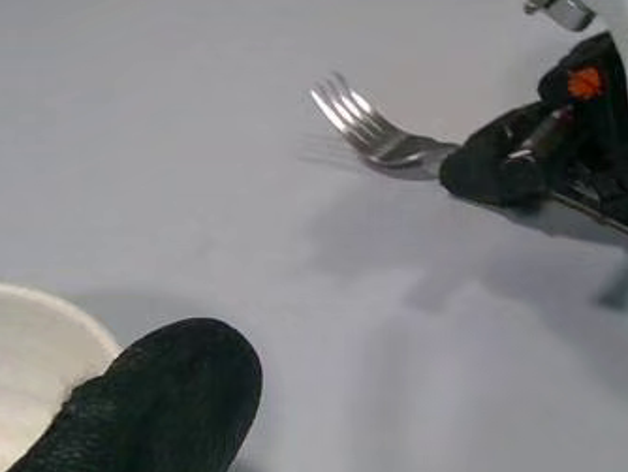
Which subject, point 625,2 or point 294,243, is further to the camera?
point 294,243

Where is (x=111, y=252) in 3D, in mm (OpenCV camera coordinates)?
(-82, 8, 329)

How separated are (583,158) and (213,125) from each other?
7.63 inches

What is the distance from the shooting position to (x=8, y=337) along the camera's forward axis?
0.710ft

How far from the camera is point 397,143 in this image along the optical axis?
1.127ft

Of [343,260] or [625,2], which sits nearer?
[625,2]

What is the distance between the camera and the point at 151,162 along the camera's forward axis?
1.215 feet

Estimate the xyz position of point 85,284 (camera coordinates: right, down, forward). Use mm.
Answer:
(-89, 20, 317)

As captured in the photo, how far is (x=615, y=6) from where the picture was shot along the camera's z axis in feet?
0.669

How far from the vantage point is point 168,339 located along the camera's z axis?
0.090 meters

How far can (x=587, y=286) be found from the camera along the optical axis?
0.848ft

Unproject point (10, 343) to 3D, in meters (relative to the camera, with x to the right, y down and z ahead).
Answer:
(-0.081, 0.029, 0.217)

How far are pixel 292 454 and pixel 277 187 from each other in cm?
13.8

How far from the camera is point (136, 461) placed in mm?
69

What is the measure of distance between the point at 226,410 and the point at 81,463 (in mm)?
27

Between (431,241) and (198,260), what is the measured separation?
94mm

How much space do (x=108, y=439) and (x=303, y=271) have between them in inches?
8.90

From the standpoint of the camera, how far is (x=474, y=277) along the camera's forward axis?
27.1 cm

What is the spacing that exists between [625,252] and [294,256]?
0.126m

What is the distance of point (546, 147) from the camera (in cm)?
25.0
